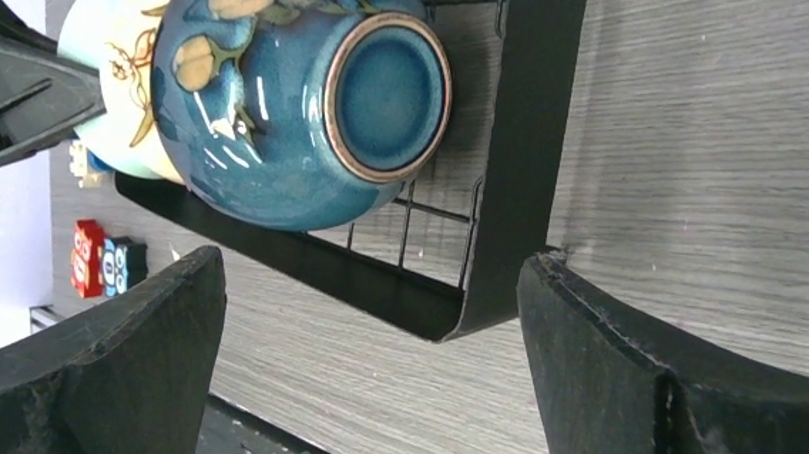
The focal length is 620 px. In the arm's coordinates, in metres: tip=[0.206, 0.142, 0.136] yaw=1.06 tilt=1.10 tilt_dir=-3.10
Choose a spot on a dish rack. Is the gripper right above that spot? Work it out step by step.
Dish rack: pixel (422, 262)
Where the gripper would land: (612, 232)
Gap right in the image ≈ -0.098 m
Gap up in the image ≈ -0.021 m
Image right, in the arm's axes = (cos(yaw), sin(yaw)) = (cos(1.06), sin(1.06)) = (0.489, 0.872)
Image up, in the arm's axes = (-sin(yaw), cos(yaw)) = (-0.872, 0.489)
Move = gap right · image right + gap up · image up = -0.098 · (0.489, 0.872) + (-0.021) · (-0.872, 0.489) = (-0.030, -0.096) m
Goal = tip + move = (0.206, 0.142) + (-0.030, -0.096) = (0.176, 0.046) m
Distance to move = √((-0.030)² + (-0.096)²) = 0.101 m
Lined up (within 0.02 m)? 0.101 ≥ 0.02, so no
